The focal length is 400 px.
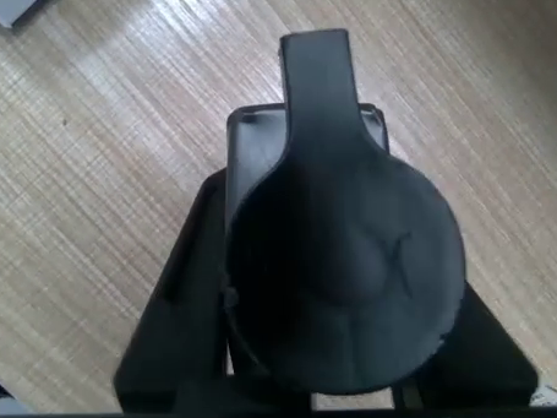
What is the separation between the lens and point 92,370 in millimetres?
179

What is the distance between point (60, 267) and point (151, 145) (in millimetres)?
68

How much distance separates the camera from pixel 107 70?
17.3 centimetres

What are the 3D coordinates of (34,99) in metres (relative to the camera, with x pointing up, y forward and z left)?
(0.048, 0.169, 0.107)

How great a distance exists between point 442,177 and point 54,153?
18.1 centimetres

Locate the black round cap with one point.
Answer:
(344, 250)

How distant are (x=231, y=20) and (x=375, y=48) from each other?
6.9cm

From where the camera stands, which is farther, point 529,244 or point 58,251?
point 529,244

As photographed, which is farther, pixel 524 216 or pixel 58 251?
pixel 524 216

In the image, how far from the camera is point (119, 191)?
0.177 m

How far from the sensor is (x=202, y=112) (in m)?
0.180

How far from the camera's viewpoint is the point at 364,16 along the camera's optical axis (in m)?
0.190

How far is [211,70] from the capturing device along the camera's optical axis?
18.0 centimetres

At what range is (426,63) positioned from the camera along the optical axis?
7.74 inches

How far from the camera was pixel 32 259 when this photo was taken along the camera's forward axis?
17.2 centimetres

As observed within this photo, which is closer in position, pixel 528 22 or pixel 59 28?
pixel 59 28

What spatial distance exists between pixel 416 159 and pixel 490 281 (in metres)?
0.072

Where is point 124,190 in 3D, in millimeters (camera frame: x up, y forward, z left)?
(8, 177, 70)
